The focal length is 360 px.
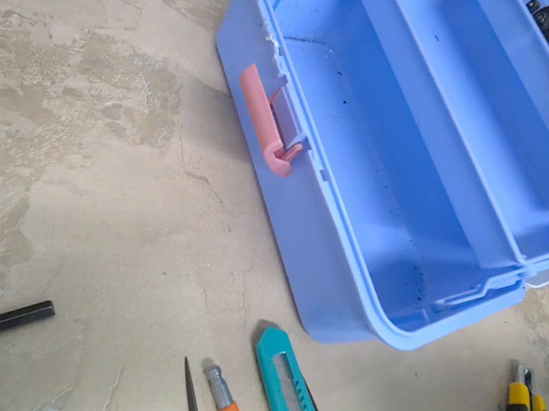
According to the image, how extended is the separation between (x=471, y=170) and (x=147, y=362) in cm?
21.9

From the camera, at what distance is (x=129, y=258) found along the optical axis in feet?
0.681

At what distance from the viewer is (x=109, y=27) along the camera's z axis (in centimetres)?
26.7

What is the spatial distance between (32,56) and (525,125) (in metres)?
0.363

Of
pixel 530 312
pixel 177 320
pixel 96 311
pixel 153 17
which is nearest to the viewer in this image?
pixel 96 311

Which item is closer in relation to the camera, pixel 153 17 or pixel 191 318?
pixel 191 318

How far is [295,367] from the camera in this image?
0.223 metres

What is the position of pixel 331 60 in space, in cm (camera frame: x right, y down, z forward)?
(5.2, -13.3, 38.4)

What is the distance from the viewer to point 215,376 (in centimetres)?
19.8

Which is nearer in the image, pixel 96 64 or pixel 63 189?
pixel 63 189

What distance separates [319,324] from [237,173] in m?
0.117

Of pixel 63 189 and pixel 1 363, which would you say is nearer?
pixel 1 363

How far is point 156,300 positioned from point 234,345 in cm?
5.5

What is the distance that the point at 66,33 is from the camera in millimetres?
247

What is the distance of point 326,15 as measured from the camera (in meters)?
0.355

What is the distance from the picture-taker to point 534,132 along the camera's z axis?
0.312 metres

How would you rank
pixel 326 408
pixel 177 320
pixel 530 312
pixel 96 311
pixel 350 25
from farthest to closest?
pixel 530 312 > pixel 350 25 > pixel 326 408 > pixel 177 320 > pixel 96 311

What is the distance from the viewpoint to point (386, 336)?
0.188 metres

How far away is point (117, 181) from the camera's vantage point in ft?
0.732

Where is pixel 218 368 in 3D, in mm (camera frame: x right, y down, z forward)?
(-33, 88, 201)

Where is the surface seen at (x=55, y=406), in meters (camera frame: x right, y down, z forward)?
(-0.108, 0.093, 0.160)

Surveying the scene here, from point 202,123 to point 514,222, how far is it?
236 mm

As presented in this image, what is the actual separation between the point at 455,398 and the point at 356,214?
0.509 ft
